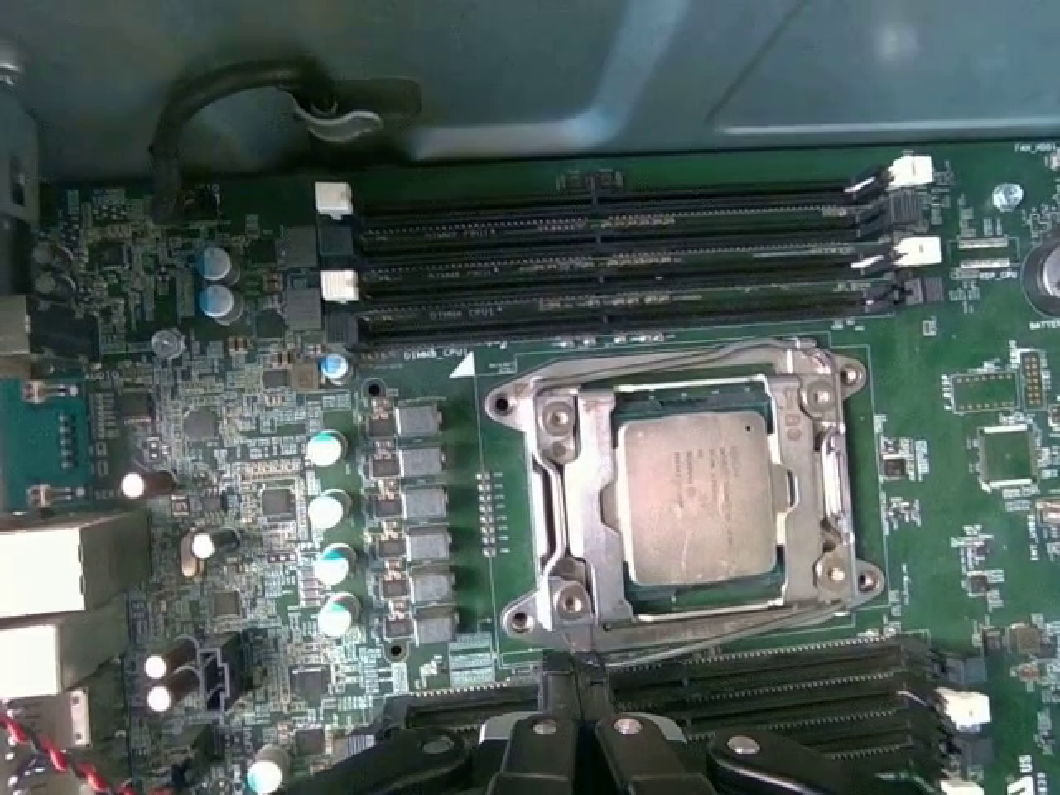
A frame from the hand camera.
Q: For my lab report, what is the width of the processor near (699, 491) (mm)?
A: roughly 41 mm
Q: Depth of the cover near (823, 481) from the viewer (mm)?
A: roughly 170 mm
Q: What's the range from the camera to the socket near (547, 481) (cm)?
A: roughly 16.4 cm
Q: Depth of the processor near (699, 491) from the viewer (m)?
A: roughly 0.164 m
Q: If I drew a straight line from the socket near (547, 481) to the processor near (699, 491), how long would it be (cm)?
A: roughly 3.8 cm
